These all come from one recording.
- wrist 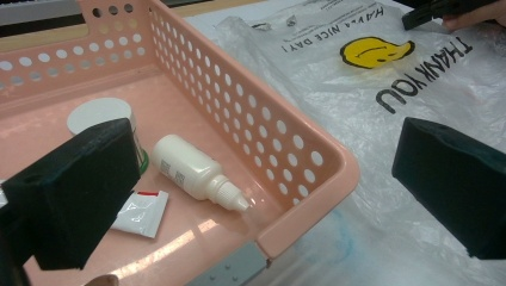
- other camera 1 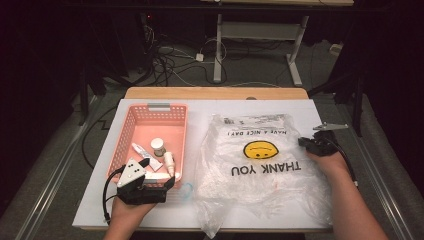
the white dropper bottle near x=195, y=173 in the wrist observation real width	0.030 metres.
